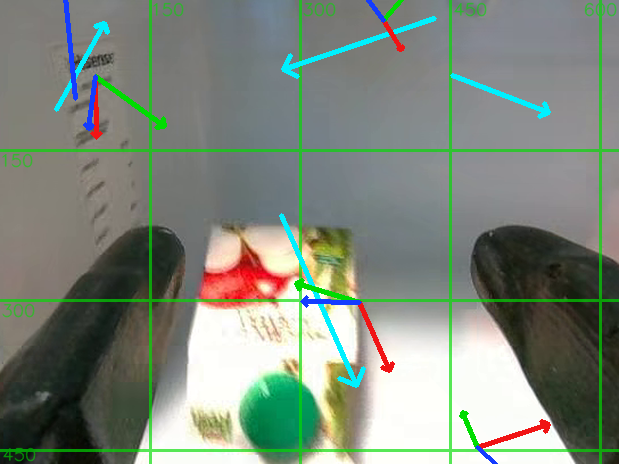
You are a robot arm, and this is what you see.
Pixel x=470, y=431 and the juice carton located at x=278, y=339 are 10 cm apart.
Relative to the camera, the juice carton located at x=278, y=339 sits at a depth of 17 cm.
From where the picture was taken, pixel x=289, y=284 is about 18 cm away.
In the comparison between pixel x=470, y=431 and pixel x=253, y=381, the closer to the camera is pixel x=253, y=381.
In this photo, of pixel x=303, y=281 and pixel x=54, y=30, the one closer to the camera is pixel x=54, y=30.
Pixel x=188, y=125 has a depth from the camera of 27 cm.
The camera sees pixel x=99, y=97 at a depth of 18 cm.
